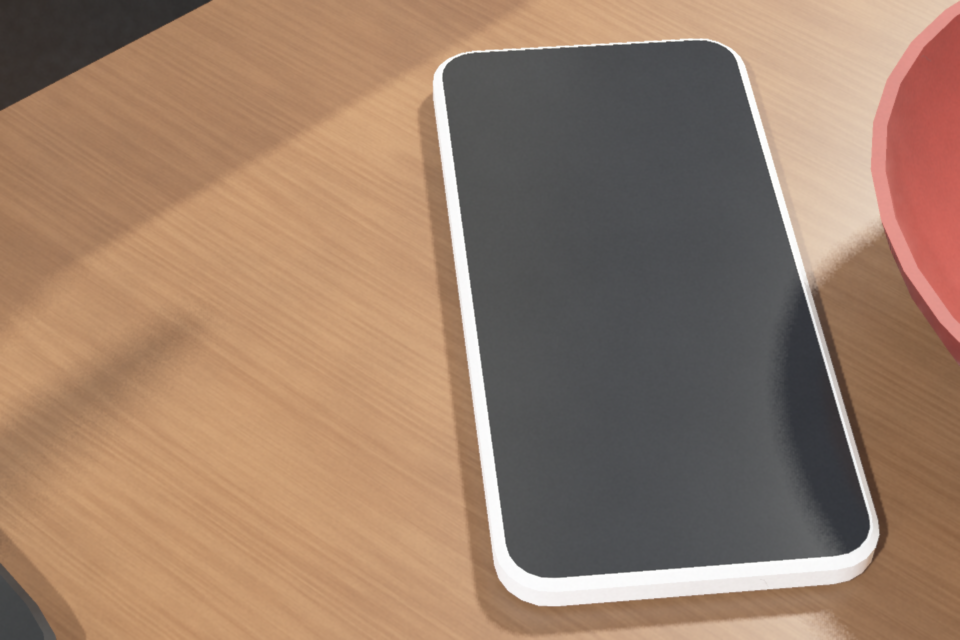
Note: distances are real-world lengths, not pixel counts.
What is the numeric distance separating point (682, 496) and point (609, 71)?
0.418ft

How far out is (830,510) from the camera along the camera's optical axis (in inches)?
15.11

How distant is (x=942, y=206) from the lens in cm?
42.7

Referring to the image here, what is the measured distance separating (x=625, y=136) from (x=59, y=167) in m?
0.13

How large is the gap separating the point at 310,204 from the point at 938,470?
0.15 metres

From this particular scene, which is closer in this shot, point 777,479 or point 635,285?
point 777,479

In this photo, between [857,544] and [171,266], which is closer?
[857,544]

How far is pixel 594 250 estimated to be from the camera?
0.43 meters

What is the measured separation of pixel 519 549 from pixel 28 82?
0.424ft

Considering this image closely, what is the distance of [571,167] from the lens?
44.7cm

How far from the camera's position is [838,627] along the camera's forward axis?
0.38 meters

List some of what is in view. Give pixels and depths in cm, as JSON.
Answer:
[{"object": "phone", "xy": [641, 330], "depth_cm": 41.5}]

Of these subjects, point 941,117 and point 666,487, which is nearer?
point 666,487

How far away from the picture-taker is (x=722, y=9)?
0.50 m

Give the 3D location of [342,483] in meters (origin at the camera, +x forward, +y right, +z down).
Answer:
(0.397, -0.028, 0.033)

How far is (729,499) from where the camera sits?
0.39 metres

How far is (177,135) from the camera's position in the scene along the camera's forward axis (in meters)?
0.46

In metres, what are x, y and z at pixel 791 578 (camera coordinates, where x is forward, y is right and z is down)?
(0.377, 0.061, 0.050)
